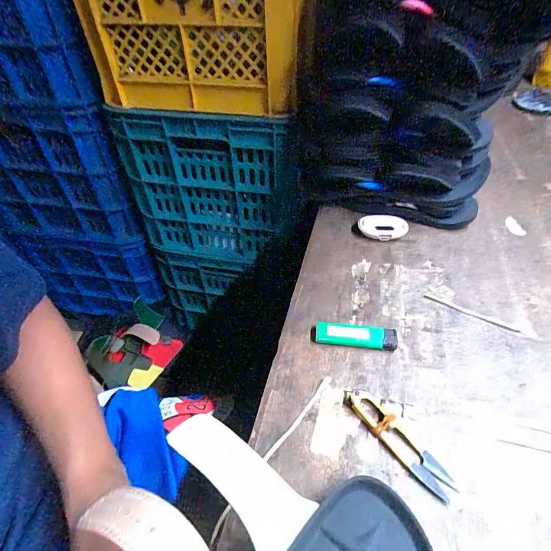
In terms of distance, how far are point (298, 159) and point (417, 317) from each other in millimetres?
312

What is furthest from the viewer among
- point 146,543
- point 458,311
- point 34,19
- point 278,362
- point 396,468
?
point 34,19

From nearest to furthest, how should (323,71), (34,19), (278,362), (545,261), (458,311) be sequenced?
(278,362) < (458,311) < (545,261) < (34,19) < (323,71)

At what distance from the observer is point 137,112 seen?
0.554 metres

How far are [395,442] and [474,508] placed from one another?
2.64 inches

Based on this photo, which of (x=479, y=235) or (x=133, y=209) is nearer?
(x=479, y=235)

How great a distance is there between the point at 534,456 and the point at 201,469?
26.7 cm

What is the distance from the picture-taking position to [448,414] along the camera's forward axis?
12.30 inches

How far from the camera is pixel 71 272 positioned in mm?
884

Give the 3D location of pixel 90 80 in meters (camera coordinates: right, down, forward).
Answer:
(-0.281, -0.297, 0.536)

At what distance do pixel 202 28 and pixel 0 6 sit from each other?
287 millimetres

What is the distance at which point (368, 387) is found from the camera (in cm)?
33.1

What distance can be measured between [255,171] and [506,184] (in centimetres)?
39.6

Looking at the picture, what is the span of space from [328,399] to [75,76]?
0.583 meters

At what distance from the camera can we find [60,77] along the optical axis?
539 millimetres

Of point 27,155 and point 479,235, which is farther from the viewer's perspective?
point 27,155

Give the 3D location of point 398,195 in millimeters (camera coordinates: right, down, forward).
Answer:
(165, -106, 472)

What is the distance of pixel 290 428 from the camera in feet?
0.991

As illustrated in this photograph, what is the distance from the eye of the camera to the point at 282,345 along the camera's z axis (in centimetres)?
35.8

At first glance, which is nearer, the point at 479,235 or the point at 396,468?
the point at 396,468

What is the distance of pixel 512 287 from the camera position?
1.346 ft

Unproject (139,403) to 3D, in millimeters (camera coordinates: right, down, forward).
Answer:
(-174, 165, 454)

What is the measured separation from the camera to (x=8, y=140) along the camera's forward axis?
24.96 inches
